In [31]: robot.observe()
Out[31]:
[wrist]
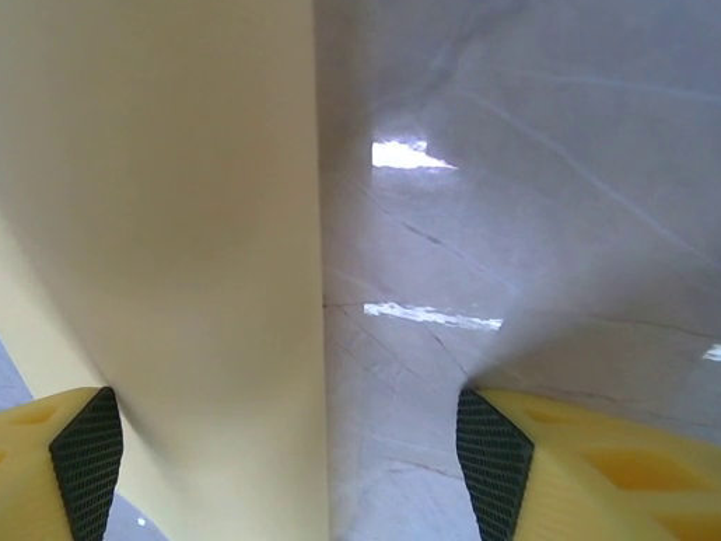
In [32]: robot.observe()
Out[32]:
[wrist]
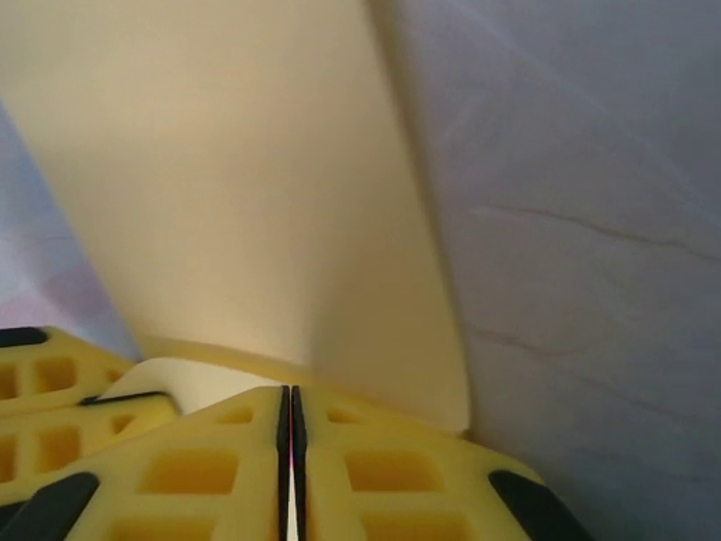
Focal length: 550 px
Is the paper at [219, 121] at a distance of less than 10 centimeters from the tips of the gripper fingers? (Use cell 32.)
Yes
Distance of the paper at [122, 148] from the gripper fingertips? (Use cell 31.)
Around 5.2 centimeters, I'd say.
